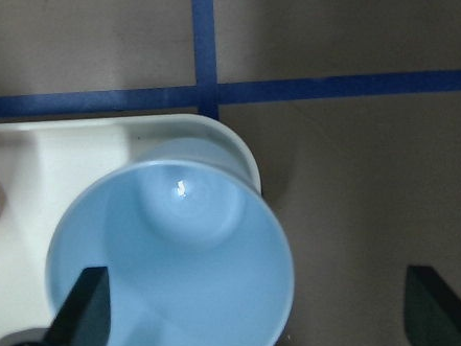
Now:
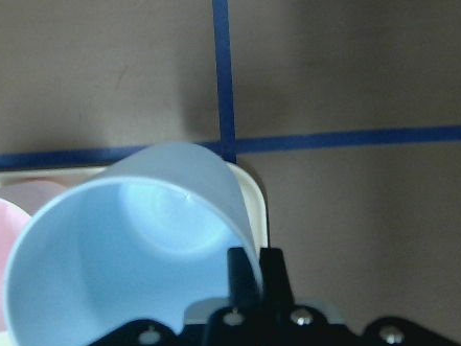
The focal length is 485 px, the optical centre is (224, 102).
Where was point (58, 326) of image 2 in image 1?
out of view
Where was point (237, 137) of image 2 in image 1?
[221, 81]
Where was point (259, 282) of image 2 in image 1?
on the gripper
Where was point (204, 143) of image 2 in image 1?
[171, 90]
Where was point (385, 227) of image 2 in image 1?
[418, 207]
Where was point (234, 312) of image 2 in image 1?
on the gripper
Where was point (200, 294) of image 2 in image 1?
out of view
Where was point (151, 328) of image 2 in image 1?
on the gripper
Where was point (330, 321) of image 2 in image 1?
on the gripper
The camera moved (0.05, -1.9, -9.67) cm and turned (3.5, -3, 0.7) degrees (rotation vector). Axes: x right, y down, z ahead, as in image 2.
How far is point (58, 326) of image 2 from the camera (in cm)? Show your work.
Same point in image 1: out of view, so can't triangulate
Depth ≈ 15.5 cm
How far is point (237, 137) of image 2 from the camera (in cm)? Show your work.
Same point in image 1: (221, 81)
Lens distortion: small
Without the rotation = (221, 81) rotated by (-3.5, 3, -0.7) degrees = (246, 111)
Disparity in y = 111 - 137 = -26 px
Pixels from centre = 111 - 102 = 9 px
Depth = (focal length × move down - pixels from centre × move ahead) / disparity = (485 × (-1.9) - 9 × (-9.67)) / (-26) = (-921.5 - (-87.03)) / (-26) = -834.47 / (-26) = 32.1 cm
